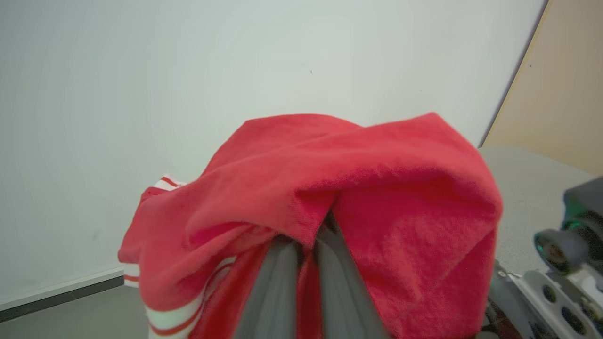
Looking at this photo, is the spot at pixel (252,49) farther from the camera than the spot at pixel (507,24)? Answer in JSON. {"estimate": false}
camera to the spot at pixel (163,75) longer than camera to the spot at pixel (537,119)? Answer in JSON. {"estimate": false}
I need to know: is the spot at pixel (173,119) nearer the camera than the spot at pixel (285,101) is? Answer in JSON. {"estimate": true}
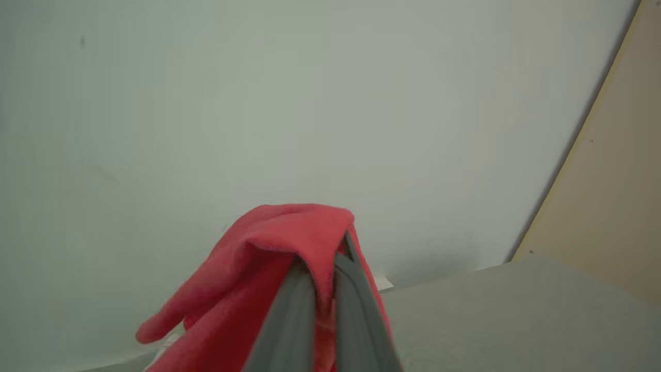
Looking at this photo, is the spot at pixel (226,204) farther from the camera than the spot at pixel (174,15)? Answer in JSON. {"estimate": true}
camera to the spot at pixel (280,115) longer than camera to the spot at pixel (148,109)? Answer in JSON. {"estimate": true}
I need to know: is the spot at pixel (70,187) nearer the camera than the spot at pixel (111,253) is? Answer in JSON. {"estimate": true}
